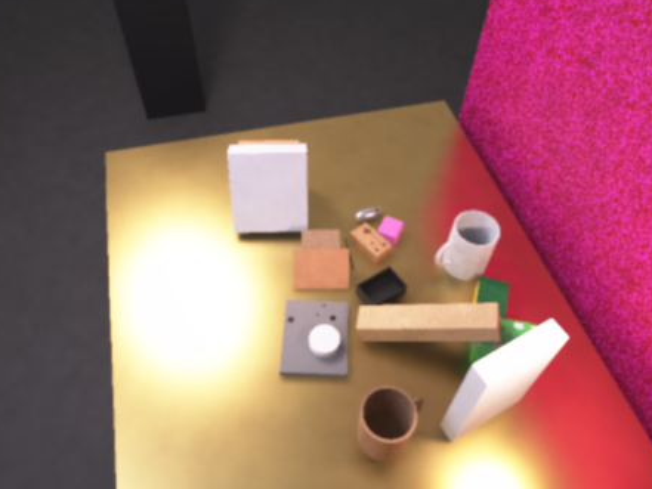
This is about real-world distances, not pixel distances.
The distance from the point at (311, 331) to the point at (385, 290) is 7 inches.
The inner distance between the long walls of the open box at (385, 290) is 2 inches.
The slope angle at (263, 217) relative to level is 63°.
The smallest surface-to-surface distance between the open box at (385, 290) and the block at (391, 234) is 3 inches.
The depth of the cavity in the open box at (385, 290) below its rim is 1 inch.
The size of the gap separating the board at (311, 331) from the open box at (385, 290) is 1 inch.
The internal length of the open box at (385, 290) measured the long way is 3 inches.
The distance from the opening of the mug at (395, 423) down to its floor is 4 inches.
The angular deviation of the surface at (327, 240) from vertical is 90°.
